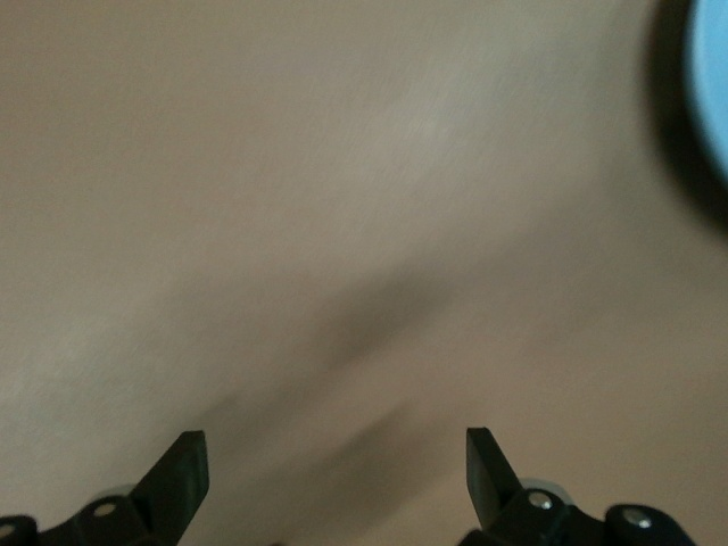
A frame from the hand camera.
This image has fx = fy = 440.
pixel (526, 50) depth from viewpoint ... 21.1 cm
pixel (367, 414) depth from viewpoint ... 22.4 cm
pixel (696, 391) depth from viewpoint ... 23.0 cm
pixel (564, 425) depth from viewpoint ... 22.9 cm
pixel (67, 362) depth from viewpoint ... 21.5 cm
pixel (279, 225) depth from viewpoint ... 21.4 cm
